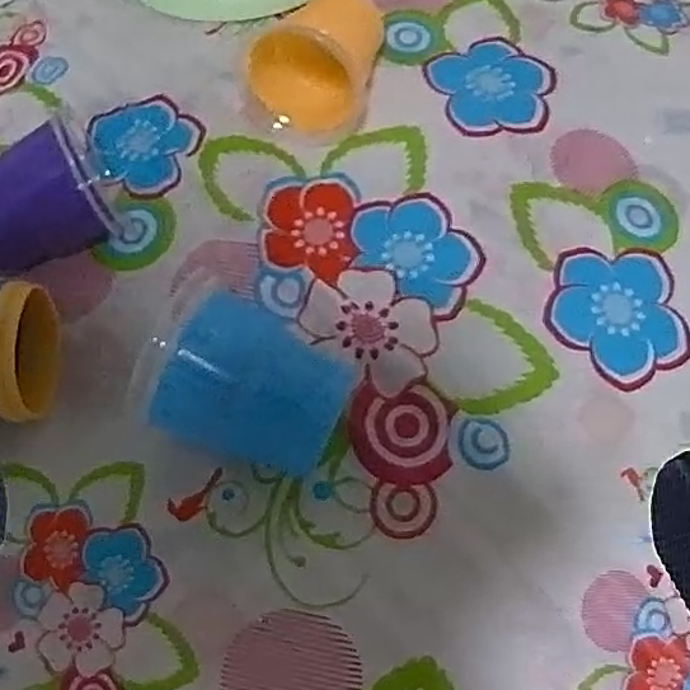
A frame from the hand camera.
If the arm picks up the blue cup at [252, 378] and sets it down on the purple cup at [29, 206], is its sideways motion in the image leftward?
yes
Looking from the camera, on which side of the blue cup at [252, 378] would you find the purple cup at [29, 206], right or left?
left
